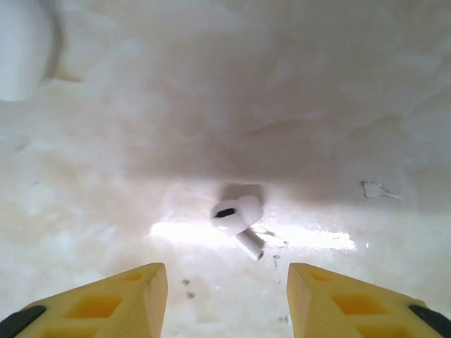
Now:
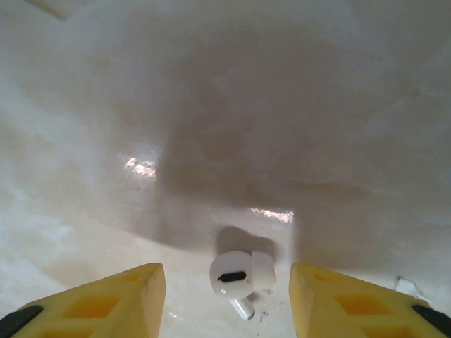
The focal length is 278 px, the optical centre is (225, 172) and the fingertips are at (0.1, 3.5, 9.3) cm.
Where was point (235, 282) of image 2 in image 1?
[230, 218]
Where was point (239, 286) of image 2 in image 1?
[235, 222]
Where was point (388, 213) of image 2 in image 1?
[323, 130]
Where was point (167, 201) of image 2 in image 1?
[169, 180]
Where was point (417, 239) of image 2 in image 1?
[357, 143]
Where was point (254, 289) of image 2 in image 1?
[247, 222]
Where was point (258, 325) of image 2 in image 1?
[275, 270]
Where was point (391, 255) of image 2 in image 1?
[345, 165]
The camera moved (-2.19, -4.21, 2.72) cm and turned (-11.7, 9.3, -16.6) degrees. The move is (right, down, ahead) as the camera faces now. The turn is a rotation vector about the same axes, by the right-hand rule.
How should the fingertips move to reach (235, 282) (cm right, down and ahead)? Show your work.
Same point in image 1: (230, 218)
Lens distortion: small
Without the rotation = (230, 218) rotated by (11.7, -9.3, 16.6) degrees = (180, 155)
Parallax in y = 155 − 282 = -127 px
Pixels from centre = 155 − 172 = -17 px
Depth = (focal length × move down − pixels from centre × move ahead) ÷ parallax = (278 × (-4.21) − (-17) × 2.72) ÷ (-127) = (-1170.38 − (-46.24)) ÷ (-127) = -1124.14 ÷ (-127) = 8.9 cm
Right of the camera = (x − centre x) × depth ÷ focal length = (235 − 225) × 8.9 ÷ 278 = 0.3 cm
Down from the camera = (y − centre y) × depth ÷ focal length = (282 − 172) × 8.9 ÷ 278 = 3.5 cm
Offset = (right, down, depth) − fingertips = (0.3, 3.5, 8.9) − (0.1, 3.5, 9.3) = (0.2, 0.0, -0.4) cm
Between the fingers? yes
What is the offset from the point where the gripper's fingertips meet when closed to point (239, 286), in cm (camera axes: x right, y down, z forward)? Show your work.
Same point in image 1: (235, 222)
Lens distortion: small
Without the rotation = (235, 222) rotated by (11.7, -9.3, 16.6) degrees = (184, 160)
Parallax in y = 160 − 286 = -126 px
Pixels from centre = 160 − 172 = -12 px
Depth = (focal length × move down − pixels from centre × move ahead) ÷ parallax = (278 × (-4.21) − (-12) × 2.72) ÷ (-126) = (-1170.38 − (-32.64)) ÷ (-126) = -1137.74 ÷ (-126) = 9.0 cm
Right of the camera = (x − centre x) × depth ÷ focal length = (239 − 225) × 9.0 ÷ 278 = 0.5 cm
Down from the camera = (y − centre y) × depth ÷ focal length = (286 − 172) × 9.0 ÷ 278 = 3.7 cm
Offset = (right, down, depth) − fingertips = (0.5, 3.7, 9.0) − (0.1, 3.5, 9.3) = (0.4, 0.2, -0.3) cm
Between the fingers? yes
